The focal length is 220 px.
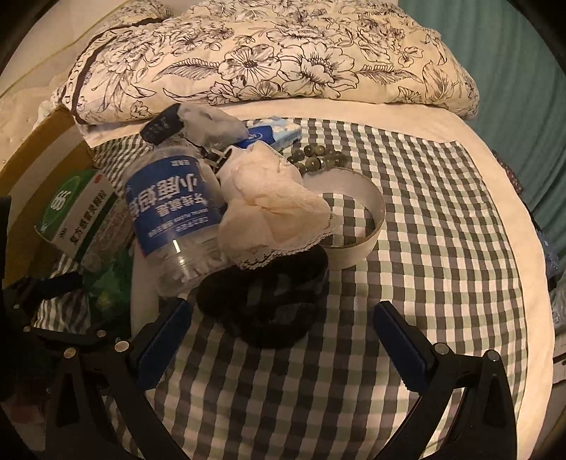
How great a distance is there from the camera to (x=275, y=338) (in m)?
0.13

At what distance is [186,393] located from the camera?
10.6cm

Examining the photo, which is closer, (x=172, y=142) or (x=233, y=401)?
(x=233, y=401)

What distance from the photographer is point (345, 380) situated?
0.11 m

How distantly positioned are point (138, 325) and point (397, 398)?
17.8cm

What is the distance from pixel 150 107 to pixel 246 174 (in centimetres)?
37.1

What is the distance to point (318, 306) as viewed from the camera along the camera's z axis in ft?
0.46

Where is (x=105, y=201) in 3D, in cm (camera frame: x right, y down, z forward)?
(-15.6, -3.2, 14.3)

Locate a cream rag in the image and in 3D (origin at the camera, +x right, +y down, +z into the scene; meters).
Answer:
[272,209], at (-0.005, -0.014, 0.107)

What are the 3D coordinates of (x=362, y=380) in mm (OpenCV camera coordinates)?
(50, 89, 108)

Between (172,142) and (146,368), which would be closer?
(146,368)

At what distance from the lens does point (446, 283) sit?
134 mm

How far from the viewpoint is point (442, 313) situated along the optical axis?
0.12m

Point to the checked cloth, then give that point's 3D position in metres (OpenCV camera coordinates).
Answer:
[442, 248], at (0.137, 0.009, 0.150)

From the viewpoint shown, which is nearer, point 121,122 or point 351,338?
point 351,338

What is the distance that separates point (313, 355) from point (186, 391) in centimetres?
8.8

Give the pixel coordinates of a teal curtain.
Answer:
(524, 71)

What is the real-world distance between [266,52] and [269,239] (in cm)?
34.6

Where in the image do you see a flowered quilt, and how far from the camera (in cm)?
(283, 60), 26.5 cm

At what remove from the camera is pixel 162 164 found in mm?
112

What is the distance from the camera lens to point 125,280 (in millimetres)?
140

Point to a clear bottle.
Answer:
(173, 216)
